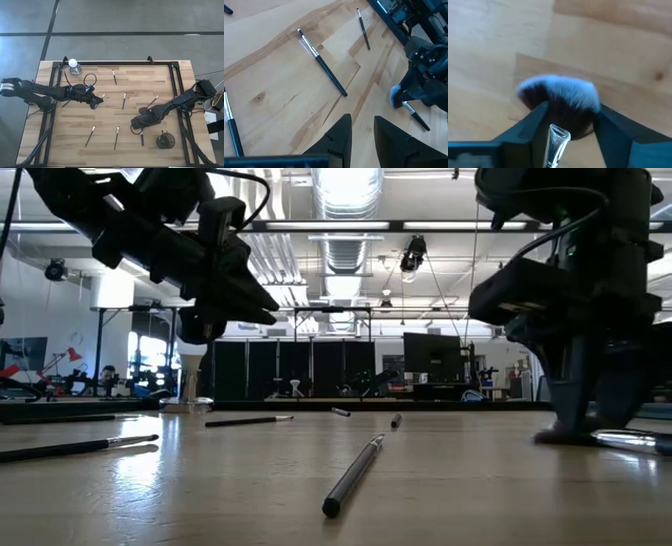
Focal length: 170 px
Quick one: gripper-relative move to the thin brush @ (323, 64), all three components?
1: right: 2 in; up: 0 in; forward: 7 in
2: left: 2 in; up: 0 in; forward: 7 in
2
